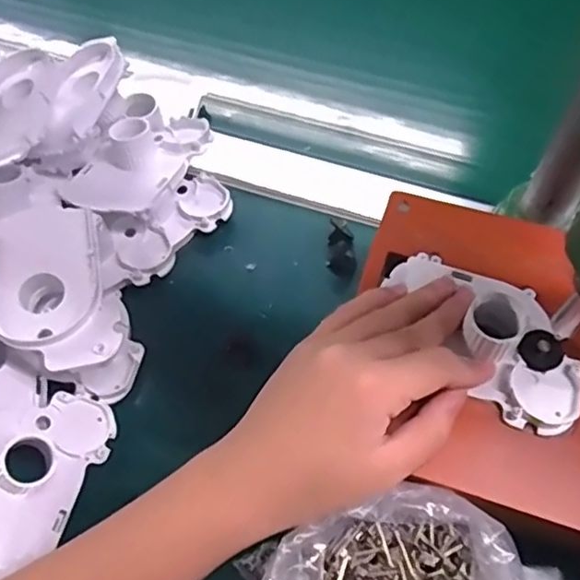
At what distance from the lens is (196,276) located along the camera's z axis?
0.408m

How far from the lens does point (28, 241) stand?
360 millimetres

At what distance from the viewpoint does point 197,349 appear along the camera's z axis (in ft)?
1.271

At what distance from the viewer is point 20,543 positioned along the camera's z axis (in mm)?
324

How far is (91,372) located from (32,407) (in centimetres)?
3.7

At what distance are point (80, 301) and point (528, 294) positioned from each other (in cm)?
23.8

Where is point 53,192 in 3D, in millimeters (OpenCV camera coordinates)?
(-152, -63, 403)

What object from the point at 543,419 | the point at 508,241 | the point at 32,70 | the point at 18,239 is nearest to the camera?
the point at 543,419

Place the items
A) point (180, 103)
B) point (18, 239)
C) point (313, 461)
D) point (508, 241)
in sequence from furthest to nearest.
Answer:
point (180, 103), point (18, 239), point (508, 241), point (313, 461)

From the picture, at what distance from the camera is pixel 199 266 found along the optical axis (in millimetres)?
413

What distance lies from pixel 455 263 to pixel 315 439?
13.0 centimetres

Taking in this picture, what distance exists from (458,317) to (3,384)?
0.834 feet

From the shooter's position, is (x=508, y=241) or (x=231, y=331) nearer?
(x=508, y=241)

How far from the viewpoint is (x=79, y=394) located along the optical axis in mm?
365

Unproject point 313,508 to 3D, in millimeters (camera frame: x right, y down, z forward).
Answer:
(10, 90, 260)

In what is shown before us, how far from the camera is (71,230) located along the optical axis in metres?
0.362

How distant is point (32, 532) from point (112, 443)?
6.0 cm

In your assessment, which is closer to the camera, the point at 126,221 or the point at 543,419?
the point at 543,419

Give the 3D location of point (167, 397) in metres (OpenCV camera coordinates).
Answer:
(-0.074, 0.065, 0.378)

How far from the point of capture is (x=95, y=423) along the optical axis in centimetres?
36.2

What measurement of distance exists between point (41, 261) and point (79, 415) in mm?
91

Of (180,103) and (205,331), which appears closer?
(205,331)

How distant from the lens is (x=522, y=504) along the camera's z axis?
0.279 meters
